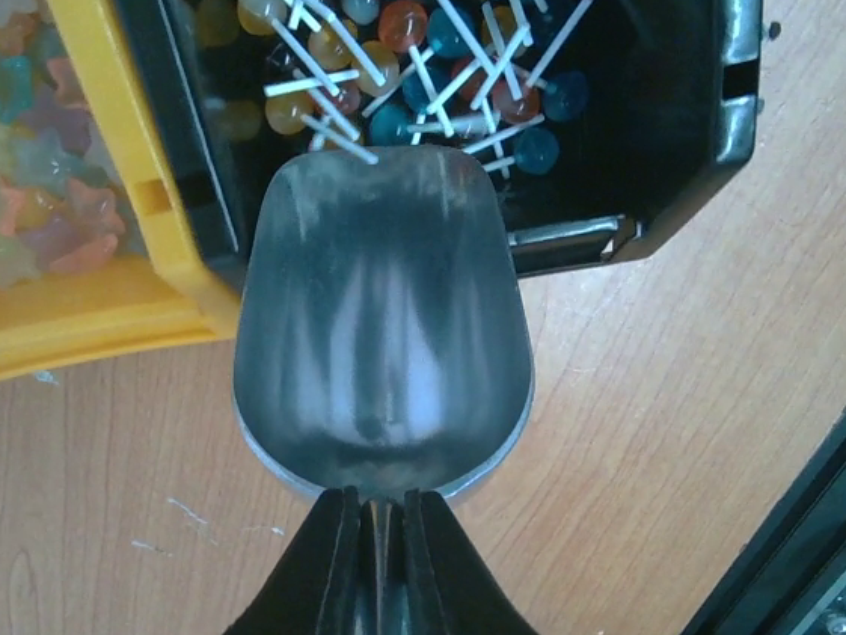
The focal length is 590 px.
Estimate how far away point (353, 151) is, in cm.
14.4
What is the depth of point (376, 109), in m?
0.175
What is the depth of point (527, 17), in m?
0.170
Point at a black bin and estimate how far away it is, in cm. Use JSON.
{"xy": [664, 46], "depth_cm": 13.0}
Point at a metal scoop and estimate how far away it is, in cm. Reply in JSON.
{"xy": [382, 362], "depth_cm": 11.7}
